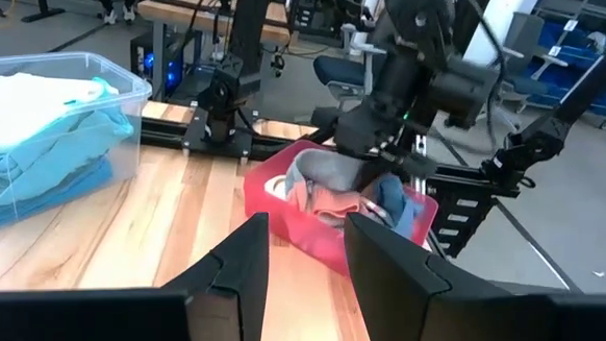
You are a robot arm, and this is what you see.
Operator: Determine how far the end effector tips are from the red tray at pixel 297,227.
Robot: Distance from the claw tips to the red tray at pixel 297,227 is estimated at 14.0 in.
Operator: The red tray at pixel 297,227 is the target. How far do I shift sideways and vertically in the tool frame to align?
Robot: In the tool frame, pointing the fingers straight at the red tray at pixel 297,227 calls for a shift of 0.5 in right and 6.9 in down.
